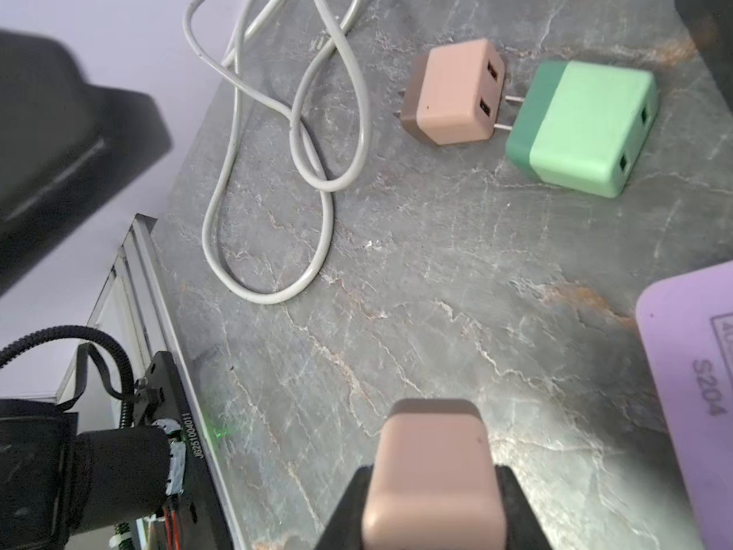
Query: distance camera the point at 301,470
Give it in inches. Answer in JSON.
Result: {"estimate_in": 9.9}
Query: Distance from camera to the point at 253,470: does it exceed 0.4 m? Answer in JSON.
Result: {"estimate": false}
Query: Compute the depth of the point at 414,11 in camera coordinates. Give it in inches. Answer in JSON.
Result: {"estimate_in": 10.0}
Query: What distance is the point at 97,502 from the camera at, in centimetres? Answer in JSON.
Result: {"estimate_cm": 29.0}
